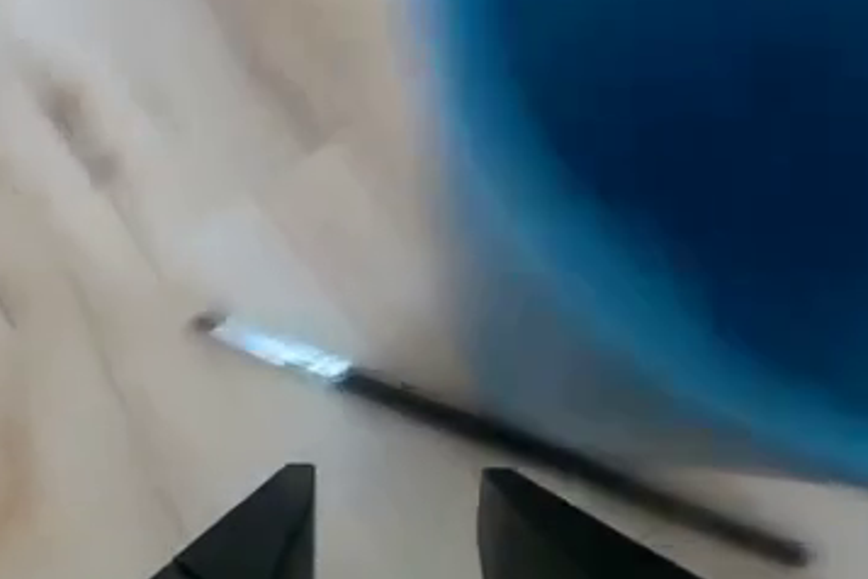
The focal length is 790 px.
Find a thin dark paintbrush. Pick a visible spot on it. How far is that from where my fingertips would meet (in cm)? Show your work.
Where the fingertips would meet: at (400, 497), depth ~ 10.9 cm
Thin dark paintbrush: at (494, 436), depth ~ 17.3 cm
Forward = object depth - fingertip depth = 17.3 - 10.9 = 6.4 cm
Right of the fingertips ~ 2.7 cm
Down from the fingertips ~ -0.2 cm
Total distance = sqrt(forward**2 + right**2 + down**2) = sqrt(6.4**2 + 2.7**2 + (-0.2)**2) = 6.9 cm
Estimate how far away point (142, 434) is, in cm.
17.9
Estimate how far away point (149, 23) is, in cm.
19.8
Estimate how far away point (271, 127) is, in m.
0.19
